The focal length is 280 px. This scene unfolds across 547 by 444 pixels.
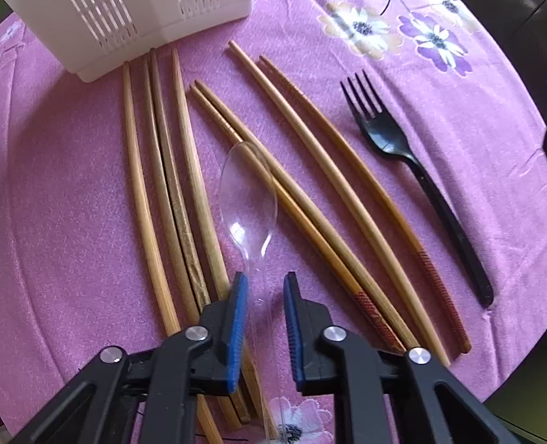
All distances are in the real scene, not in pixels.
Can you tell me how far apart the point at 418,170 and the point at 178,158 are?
0.135 m

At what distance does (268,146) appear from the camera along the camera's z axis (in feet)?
0.471

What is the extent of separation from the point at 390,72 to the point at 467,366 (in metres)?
0.207

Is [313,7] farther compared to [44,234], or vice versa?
[313,7]

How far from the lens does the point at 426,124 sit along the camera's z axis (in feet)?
0.497

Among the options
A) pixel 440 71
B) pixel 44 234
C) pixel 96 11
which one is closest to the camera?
pixel 96 11

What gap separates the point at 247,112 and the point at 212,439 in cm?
18.7

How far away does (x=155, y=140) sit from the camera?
139 millimetres

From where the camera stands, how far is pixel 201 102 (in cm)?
14.3

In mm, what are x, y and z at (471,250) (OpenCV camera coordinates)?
(123, 18, 138)

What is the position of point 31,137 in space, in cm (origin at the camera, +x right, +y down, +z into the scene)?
(-17.6, -6.1, 13.7)

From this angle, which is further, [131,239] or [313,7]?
[313,7]

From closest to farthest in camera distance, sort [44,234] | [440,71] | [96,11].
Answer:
[96,11]
[44,234]
[440,71]

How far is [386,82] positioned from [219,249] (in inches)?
5.75

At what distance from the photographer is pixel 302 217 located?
0.134 meters

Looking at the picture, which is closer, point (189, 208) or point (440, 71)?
point (189, 208)

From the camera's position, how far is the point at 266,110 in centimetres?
14.6

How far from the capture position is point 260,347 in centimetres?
13.1

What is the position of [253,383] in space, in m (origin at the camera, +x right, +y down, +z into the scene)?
(-0.009, 0.082, 0.123)

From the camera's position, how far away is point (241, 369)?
125 millimetres

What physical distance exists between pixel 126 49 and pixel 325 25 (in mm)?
135

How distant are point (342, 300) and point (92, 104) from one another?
195mm

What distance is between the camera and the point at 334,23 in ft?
0.519
